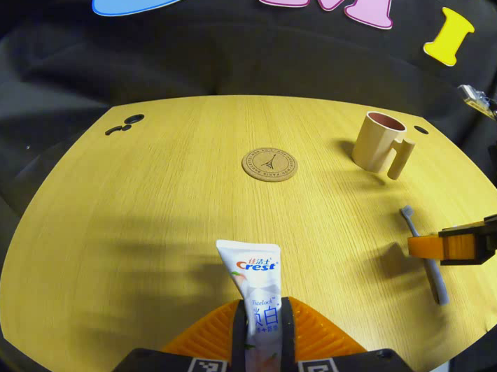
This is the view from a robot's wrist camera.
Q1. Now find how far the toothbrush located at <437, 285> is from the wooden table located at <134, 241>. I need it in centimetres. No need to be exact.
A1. 41 centimetres

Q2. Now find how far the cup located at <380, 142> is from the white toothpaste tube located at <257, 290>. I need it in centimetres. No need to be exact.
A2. 33 centimetres

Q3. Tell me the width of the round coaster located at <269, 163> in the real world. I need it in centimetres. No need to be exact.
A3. 9 centimetres

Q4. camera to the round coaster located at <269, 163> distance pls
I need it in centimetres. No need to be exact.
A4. 37 centimetres

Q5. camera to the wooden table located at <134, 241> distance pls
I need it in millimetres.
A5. 246 millimetres

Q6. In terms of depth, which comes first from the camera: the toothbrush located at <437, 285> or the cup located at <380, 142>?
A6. The toothbrush

